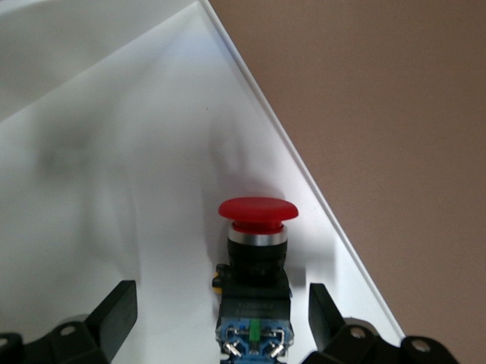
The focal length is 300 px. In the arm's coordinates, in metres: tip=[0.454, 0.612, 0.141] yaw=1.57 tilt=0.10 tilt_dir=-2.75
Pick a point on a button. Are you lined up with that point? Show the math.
Button: at (254, 281)
Where the gripper would land: (225, 290)
Error right in the image ≈ 0.016 m
Error up in the image ≈ 0.013 m
Image right, in the arm's axes = (cos(yaw), sin(yaw)) = (cos(1.57), sin(1.57)) = (0.001, 1.000)
Image up, in the arm's axes = (-sin(yaw), cos(yaw)) = (-1.000, 0.001)
Move = error right × image right + error up × image up = 0.016 × (0.001, 1.000) + 0.013 × (-1.000, 0.001) = (-0.013, 0.016) m
New position = tip + move = (0.454, 0.612) + (-0.013, 0.016) = (0.441, 0.628) m
Distance to move = √((-0.013)² + 0.016²) = 0.021 m
Lined up (within 0.02 m)? 0.021 ≥ 0.02, so no
